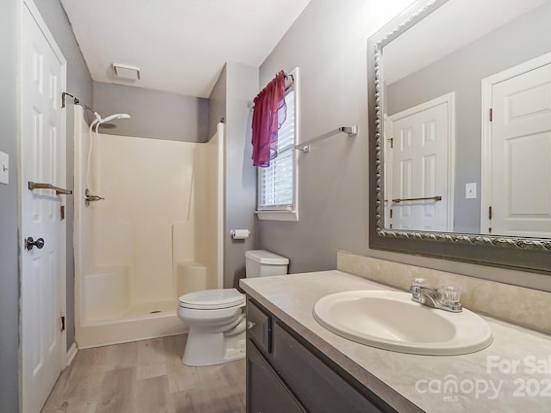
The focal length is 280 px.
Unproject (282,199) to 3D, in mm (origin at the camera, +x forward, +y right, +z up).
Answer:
(2057, 49, 50)

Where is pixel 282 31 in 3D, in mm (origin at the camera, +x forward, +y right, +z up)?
(2035, 48, 1260)

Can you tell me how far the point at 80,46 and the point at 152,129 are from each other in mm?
969

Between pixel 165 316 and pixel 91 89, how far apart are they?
2.28 m

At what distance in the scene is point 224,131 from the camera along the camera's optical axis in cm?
247

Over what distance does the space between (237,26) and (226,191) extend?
4.04 ft

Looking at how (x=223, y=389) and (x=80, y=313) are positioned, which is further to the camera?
(x=80, y=313)

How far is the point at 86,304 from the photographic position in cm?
230

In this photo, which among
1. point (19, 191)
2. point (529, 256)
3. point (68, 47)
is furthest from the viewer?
point (68, 47)

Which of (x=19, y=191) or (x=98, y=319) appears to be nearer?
(x=19, y=191)

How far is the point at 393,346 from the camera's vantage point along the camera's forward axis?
58 centimetres

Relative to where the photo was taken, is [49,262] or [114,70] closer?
[49,262]

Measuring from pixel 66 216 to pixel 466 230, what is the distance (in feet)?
7.44

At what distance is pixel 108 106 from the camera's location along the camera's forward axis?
2.89 metres

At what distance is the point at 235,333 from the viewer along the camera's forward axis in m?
2.08

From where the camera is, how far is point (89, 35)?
2.09m

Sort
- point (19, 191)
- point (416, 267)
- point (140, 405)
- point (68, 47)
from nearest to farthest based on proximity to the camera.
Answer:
point (416, 267)
point (19, 191)
point (140, 405)
point (68, 47)

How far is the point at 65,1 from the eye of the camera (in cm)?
175

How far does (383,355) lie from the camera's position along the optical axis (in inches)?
22.2

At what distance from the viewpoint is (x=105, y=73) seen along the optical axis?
267 cm

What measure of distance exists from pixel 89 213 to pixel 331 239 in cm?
225

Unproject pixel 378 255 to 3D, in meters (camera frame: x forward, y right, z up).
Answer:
(1.22, 0.44, -0.21)

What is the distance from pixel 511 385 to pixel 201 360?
189 cm
